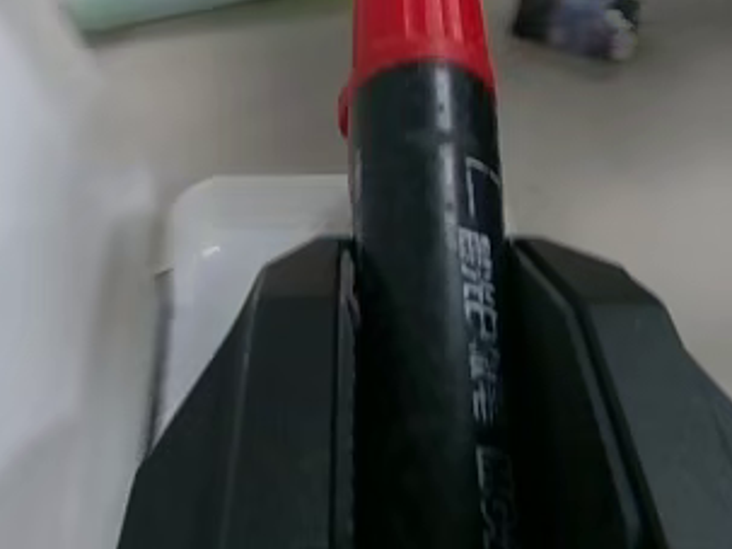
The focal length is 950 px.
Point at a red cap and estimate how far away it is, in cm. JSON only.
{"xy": [419, 10], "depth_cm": 11.2}
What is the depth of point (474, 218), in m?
0.094
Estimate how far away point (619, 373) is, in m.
0.069
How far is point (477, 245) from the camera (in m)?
0.092
